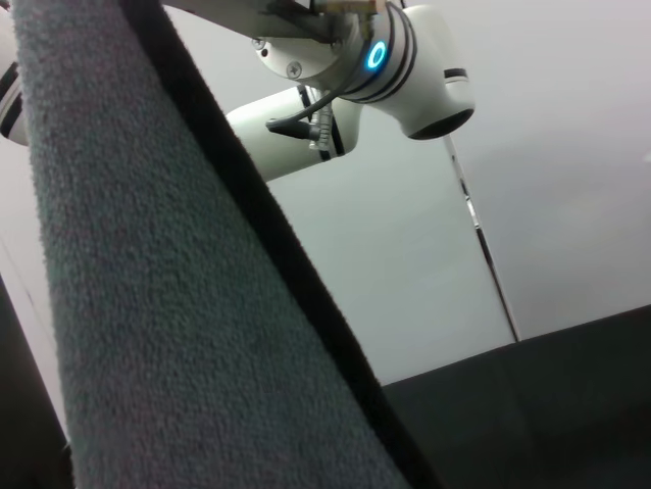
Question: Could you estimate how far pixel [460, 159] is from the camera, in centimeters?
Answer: About 69.2 centimeters.

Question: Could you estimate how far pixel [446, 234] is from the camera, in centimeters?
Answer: About 71.1 centimeters.

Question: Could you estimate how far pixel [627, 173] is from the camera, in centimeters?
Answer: About 66.8 centimeters.

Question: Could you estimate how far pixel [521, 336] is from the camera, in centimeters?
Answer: About 71.9 centimeters.

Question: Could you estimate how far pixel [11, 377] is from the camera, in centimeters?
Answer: About 82.8 centimeters.

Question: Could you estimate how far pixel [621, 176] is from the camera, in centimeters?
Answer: About 66.9 centimeters.

